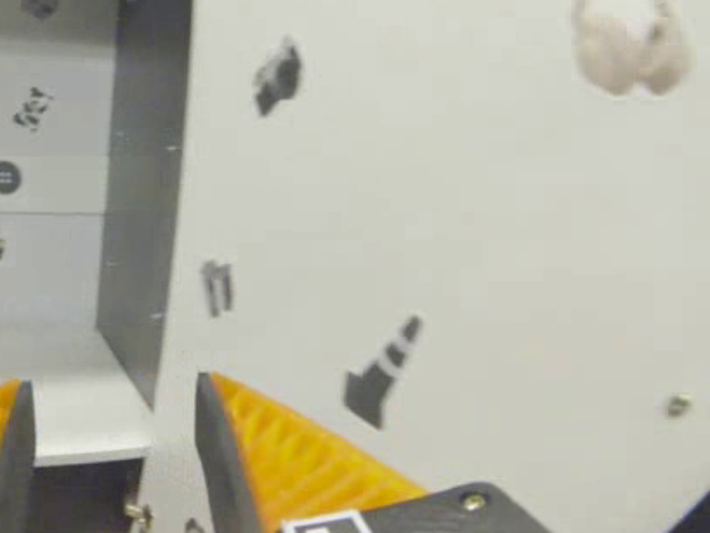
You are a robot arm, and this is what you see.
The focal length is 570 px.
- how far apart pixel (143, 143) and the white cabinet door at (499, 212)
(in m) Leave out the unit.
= 0.378
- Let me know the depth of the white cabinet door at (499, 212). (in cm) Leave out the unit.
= 20.8
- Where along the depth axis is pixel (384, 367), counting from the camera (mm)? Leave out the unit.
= 255
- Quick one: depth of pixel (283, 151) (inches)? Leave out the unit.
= 11.6
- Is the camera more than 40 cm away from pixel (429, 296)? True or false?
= false
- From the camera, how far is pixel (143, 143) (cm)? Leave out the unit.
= 47.6
